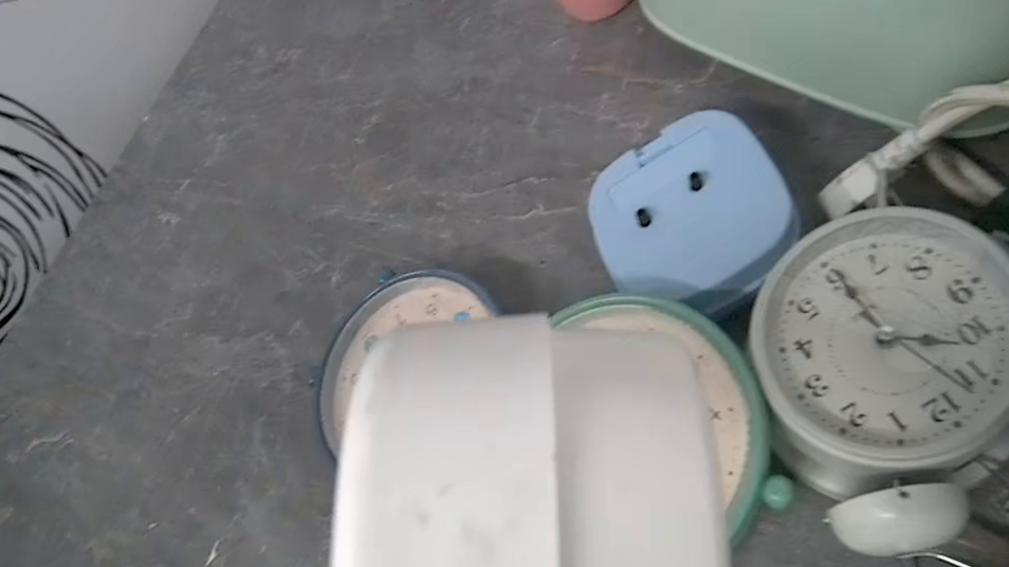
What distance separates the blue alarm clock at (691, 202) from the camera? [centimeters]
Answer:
Close to 34.5 centimeters.
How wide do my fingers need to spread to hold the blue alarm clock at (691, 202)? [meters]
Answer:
It's about 0.090 meters across.
